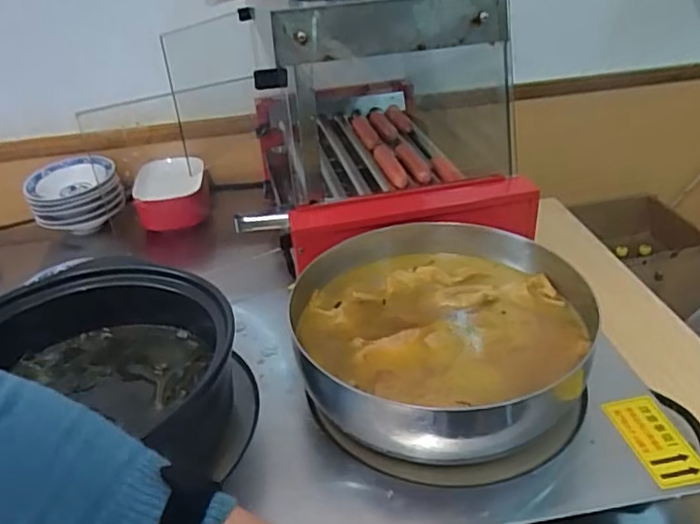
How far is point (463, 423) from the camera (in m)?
0.576
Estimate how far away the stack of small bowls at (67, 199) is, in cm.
118.2
